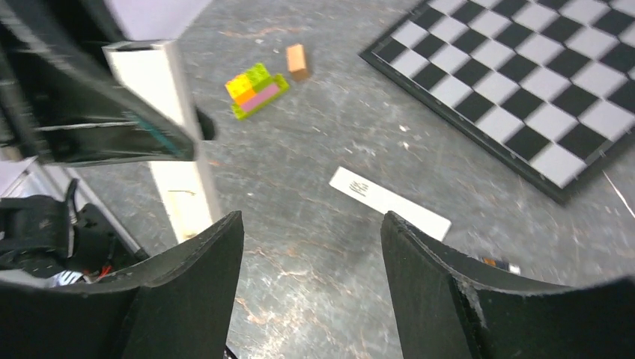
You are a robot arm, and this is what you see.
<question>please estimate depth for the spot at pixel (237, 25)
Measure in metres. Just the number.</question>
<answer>0.599</answer>
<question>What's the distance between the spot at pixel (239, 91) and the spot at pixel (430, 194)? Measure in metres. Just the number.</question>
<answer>0.299</answer>
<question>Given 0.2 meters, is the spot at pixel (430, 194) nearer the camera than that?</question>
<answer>no</answer>
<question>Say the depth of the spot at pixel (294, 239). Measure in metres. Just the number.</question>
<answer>0.411</answer>
